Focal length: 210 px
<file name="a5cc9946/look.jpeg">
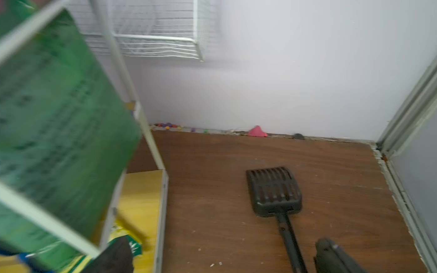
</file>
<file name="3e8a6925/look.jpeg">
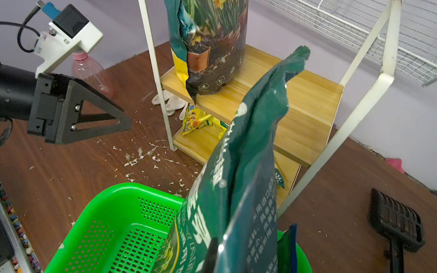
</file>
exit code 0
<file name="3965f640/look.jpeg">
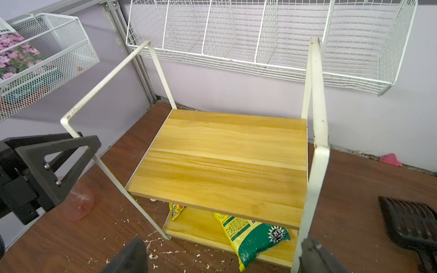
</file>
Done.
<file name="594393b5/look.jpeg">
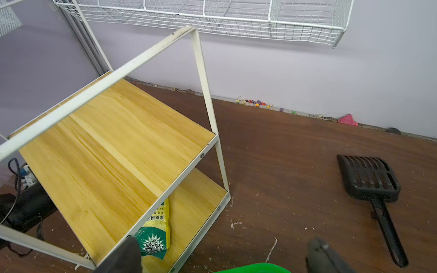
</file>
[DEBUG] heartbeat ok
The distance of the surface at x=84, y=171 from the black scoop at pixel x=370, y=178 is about five hundred twenty-four millimetres.
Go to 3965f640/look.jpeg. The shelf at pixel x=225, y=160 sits three hundred sixty-seven millimetres from the camera.
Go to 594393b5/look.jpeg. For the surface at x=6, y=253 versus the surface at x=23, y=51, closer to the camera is the surface at x=6, y=253.
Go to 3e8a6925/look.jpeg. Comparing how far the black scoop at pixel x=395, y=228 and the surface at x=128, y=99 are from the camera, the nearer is the black scoop at pixel x=395, y=228.
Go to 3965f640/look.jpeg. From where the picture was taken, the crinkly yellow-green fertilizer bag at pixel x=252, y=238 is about four hundred nineteen millimetres away.
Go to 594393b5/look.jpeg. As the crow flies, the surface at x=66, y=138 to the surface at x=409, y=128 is seven hundred sixty-eight millimetres.
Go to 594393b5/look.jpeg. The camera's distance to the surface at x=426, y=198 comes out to four hundred thirty-three millimetres.
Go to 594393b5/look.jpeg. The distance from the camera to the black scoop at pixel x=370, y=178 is four hundred thirty-four millimetres.
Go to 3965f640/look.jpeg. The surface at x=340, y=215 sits four hundred eighty-three millimetres from the camera.
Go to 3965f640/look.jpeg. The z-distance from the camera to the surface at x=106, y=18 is six hundred eighty-two millimetres.
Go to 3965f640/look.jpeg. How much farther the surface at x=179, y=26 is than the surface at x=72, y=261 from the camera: one hundred twenty millimetres.
